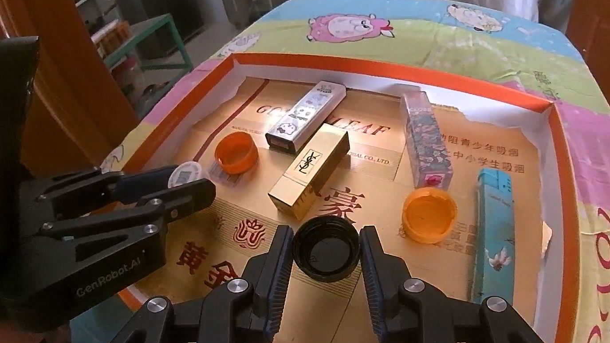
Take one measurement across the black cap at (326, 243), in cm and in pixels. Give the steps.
Real size: about 3.2 cm
Endpoints: (326, 214), (326, 283)
Size in the image = 283 - 214 = 69 px
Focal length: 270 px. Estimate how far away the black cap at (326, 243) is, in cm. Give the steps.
Distance from the camera = focal length * real size / size in the image = 270 * 3.2 / 69 = 12.5 cm
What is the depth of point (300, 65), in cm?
23.4
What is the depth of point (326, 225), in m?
0.12
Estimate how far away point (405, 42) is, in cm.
28.8
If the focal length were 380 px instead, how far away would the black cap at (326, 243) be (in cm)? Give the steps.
Distance from the camera = focal length * real size / size in the image = 380 * 3.2 / 69 = 17.6 cm
